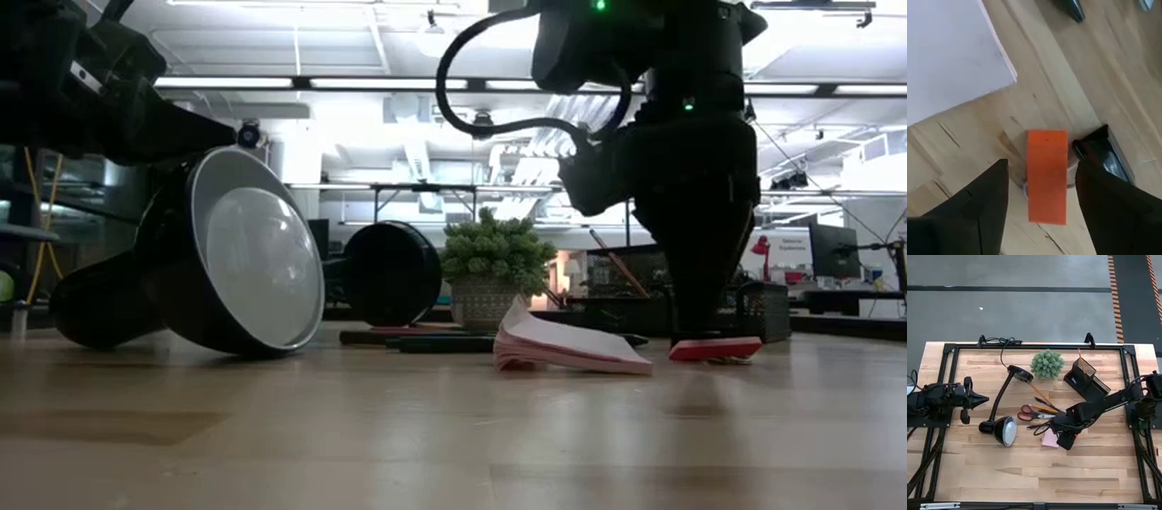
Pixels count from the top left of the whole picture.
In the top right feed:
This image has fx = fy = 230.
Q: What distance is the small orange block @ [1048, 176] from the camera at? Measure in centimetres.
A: 11 cm
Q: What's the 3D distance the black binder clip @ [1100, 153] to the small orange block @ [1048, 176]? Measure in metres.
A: 0.03 m
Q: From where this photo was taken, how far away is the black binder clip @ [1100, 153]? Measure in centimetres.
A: 11 cm
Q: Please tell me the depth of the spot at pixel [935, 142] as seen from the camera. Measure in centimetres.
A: 12 cm
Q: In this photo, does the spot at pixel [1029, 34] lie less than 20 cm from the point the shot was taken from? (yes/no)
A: yes
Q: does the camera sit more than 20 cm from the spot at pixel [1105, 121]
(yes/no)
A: no
